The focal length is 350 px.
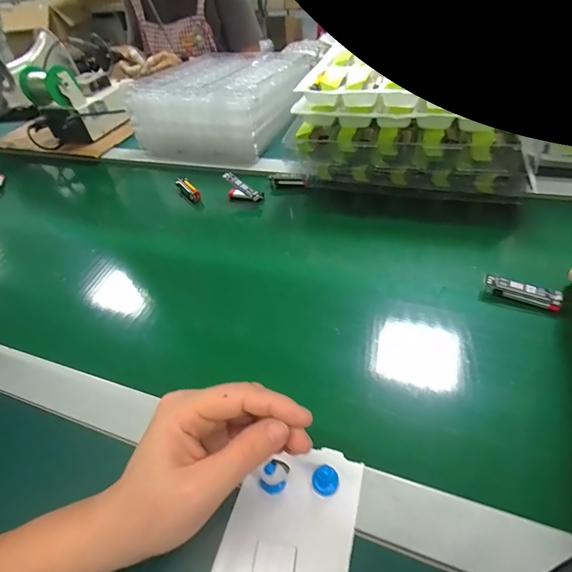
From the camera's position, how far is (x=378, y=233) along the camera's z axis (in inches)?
23.92

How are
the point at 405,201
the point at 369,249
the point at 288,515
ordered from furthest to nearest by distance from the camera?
the point at 369,249, the point at 405,201, the point at 288,515

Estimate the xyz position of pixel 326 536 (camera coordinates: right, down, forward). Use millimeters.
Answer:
(26, 162, 226)

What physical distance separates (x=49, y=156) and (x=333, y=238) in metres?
0.612

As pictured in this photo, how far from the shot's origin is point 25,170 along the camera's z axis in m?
0.736

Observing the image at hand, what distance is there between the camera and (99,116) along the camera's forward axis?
73.5cm

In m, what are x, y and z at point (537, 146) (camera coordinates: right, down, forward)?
(0.364, -0.202, 0.507)

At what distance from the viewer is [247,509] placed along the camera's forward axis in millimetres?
238

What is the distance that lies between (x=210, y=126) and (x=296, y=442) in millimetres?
586

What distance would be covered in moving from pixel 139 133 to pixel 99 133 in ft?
0.528

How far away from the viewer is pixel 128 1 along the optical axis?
991 mm

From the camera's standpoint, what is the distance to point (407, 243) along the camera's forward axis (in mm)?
610

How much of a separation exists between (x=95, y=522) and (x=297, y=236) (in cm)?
49.4

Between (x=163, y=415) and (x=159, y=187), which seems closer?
(x=163, y=415)

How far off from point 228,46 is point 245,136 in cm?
65.8

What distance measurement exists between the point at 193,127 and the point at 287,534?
597 mm

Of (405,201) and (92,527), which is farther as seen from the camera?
(405,201)

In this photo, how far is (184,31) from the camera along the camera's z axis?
1007 mm

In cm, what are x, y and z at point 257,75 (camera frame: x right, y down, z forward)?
(-5.4, -39.9, 66.1)

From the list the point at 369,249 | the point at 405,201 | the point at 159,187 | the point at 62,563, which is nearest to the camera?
the point at 62,563

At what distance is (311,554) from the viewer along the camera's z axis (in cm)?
21.9

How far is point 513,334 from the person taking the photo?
1.897 feet

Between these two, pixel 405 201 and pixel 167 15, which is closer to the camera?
pixel 405 201
